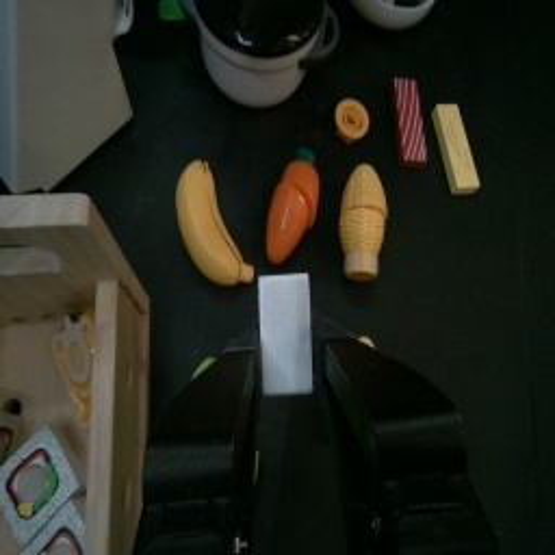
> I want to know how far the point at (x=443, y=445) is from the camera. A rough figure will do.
7 centimeters or so.
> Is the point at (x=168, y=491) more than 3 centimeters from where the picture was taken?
yes
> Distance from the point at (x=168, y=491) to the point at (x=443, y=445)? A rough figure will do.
Around 6 centimeters, point to point.
